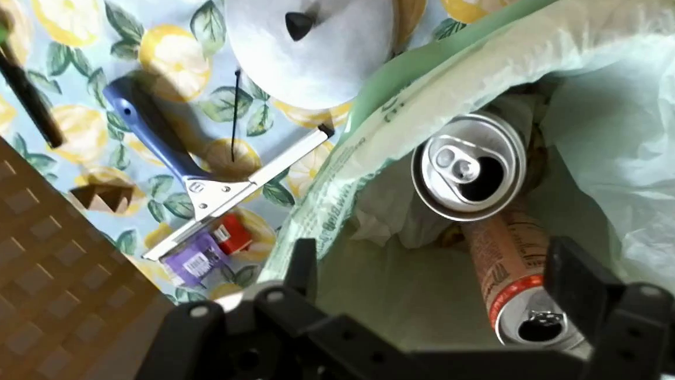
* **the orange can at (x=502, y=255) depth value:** 25.3 centimetres.
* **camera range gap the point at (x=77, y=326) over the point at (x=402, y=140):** 45.8 centimetres.
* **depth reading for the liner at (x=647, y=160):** 20.5 centimetres.
